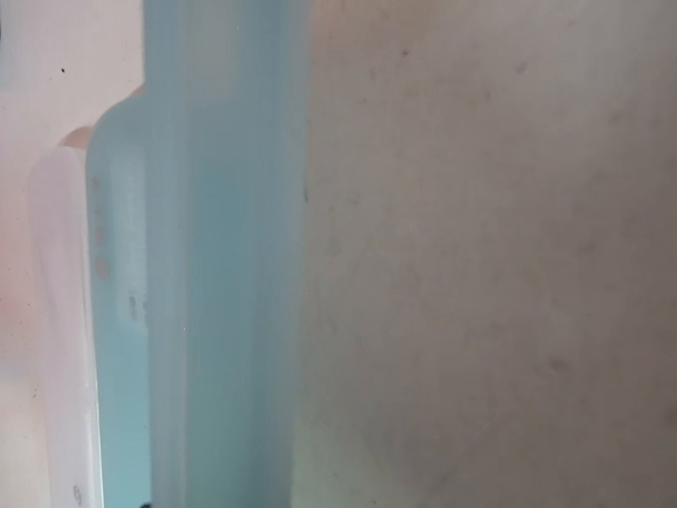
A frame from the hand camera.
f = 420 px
Query: In terms of depth, which comes first from the camera: point x=74, y=45 or point x=444, y=278?
Result: The closer one is point x=444, y=278.
Query: Could you estimate how far point x=12, y=221 is from the camera in millimetres?
Result: About 268 mm.
Query: From this vantage point, how far off is point x=494, y=276 in millimetres?
Result: Estimated at 93 mm.
Query: Looking at this photo, what's the depth of point x=675, y=118 in millimetres?
Result: Its depth is about 80 mm.
Query: Report the depth value at point x=630, y=223. Use millimetres.
Result: 83 mm, roughly.
Query: Depth estimate for point x=350, y=44, please. Use millimetres.
Result: Point x=350, y=44 sits about 108 mm away.
Query: What's the length of the vector from point x=74, y=45 to point x=675, y=118 in millimetres?
Result: I'd say 226 mm.
